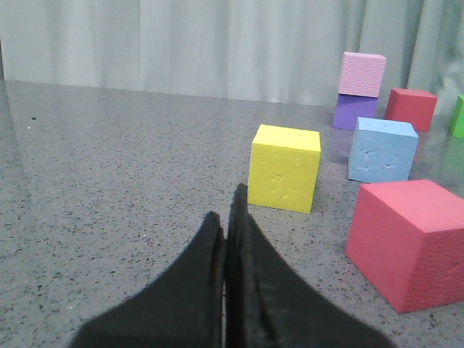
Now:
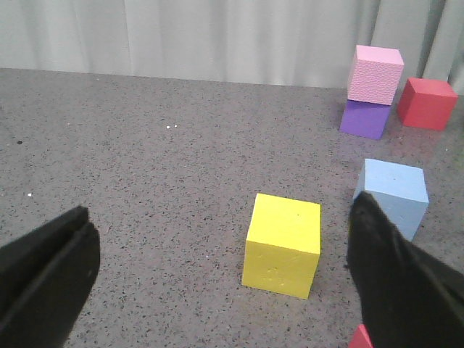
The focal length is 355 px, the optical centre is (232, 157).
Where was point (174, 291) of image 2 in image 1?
[180, 203]
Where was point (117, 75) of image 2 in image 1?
[126, 90]
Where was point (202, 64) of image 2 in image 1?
[206, 82]
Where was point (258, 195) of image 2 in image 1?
[262, 125]
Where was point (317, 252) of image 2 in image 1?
[318, 150]
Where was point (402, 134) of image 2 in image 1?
hidden
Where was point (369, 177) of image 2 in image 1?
[362, 124]
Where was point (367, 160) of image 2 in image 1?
[359, 117]
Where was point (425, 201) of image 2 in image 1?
[415, 135]
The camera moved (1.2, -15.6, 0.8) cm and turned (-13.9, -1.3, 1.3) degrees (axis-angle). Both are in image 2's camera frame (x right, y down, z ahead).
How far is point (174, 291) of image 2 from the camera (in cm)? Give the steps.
In image 1: (180, 203)
Lens distortion: small
Corrected for the turn = (180, 203) rotated by (13.9, 1.3, -1.3) degrees = (188, 118)
Disparity in y = 118 - 291 = -173 px
Pixels from centre = 118 - 157 = -39 px
Depth = (focal length · move down - pixels from centre · move ahead) / disparity = (355 · (-15.6) - (-39) · 0.8) / (-173) = (-5538 - (-31.2)) / (-173) = -5506.8 / (-173) = 31.8 cm
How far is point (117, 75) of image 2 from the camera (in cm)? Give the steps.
In image 1: (126, 90)
Lens distortion: small
Corrected for the turn = (126, 90) rotated by (13.9, 1.3, -1.3) degrees = (124, -2)
Disparity in y = -2 - 75 = -77 px
Pixels from centre = -2 - 157 = -159 px
Depth = (focal length · move down - pixels from centre · move ahead) / disparity = (355 · (-15.6) - (-159) · 0.8) / (-77) = (-5538 - (-127.2)) / (-77) = -5410.8 / (-77) = 70.3 cm
